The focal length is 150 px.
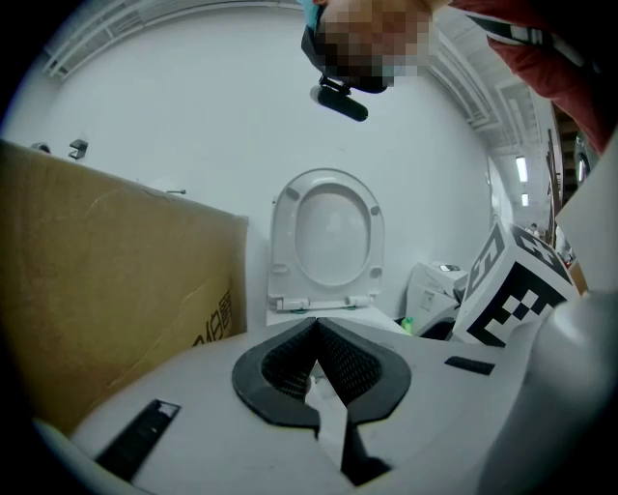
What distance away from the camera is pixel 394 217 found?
721mm

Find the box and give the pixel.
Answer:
(116, 289)

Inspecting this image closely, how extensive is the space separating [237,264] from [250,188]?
312 mm

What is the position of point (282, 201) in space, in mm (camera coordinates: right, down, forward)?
(-74, -110, 354)

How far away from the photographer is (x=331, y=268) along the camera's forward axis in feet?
1.312

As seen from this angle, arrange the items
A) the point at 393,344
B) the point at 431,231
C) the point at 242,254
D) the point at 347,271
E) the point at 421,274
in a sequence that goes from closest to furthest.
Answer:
the point at 393,344, the point at 347,271, the point at 242,254, the point at 421,274, the point at 431,231

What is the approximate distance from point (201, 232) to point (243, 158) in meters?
0.488

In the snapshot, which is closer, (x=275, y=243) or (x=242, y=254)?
(x=275, y=243)

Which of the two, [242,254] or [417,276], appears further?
[417,276]

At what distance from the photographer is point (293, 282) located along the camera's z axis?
0.362 meters

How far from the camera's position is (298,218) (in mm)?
373

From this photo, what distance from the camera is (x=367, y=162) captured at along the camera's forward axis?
2.115 ft

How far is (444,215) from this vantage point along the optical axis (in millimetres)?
833

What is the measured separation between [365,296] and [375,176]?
580mm

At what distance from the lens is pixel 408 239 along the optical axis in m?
0.765

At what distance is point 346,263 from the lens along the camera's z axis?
1.347 ft

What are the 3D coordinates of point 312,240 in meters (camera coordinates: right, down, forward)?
(0.001, -0.014, 0.389)

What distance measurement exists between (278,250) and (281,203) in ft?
0.388
